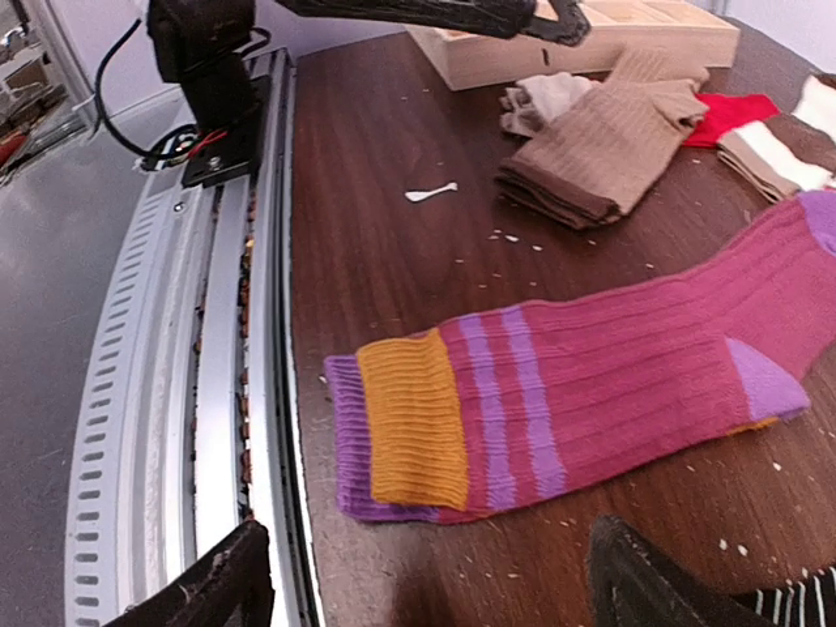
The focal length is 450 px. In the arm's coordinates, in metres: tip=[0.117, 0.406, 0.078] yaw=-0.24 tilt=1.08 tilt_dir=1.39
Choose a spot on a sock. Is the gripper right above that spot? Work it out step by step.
Sock: at (494, 412)
Going straight down, the gripper lands at: (453, 571)
Offset right in the image ≈ 0.019 m
Offset up in the image ≈ 0.059 m
Image right, in the arm's axes = (cos(yaw), sin(yaw)) = (cos(-0.24), sin(-0.24)) = (0.971, -0.238)
Image up, in the arm's axes = (-sin(yaw), cos(yaw)) = (0.238, 0.971)
Move = offset right × image right + offset up × image up = 0.019 × (0.971, -0.238) + 0.059 × (0.238, 0.971) = (0.032, 0.053) m
New position = tip + move = (0.117, 0.406) + (0.032, 0.053) = (0.149, 0.459) m
Distance to move = √(0.032² + 0.053²) = 0.062 m
Lined up (within 0.02 m)? 0.062 ≥ 0.02, so no
